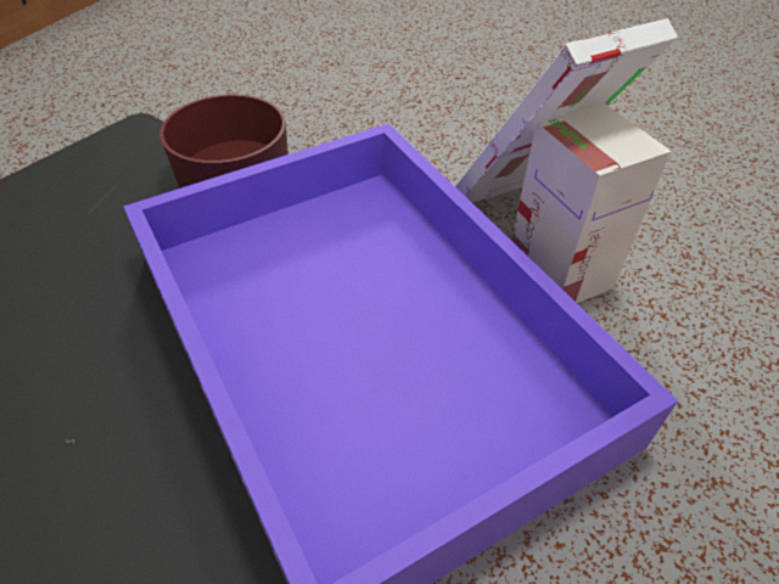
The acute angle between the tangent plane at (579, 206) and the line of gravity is 0°.
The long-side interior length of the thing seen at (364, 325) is 22.3 cm.
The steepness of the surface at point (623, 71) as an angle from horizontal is 60°.
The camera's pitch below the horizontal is 48°.
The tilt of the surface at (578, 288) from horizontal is 90°.
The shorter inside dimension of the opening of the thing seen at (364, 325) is 15.1 cm.
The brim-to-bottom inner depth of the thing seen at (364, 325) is 3.2 cm.
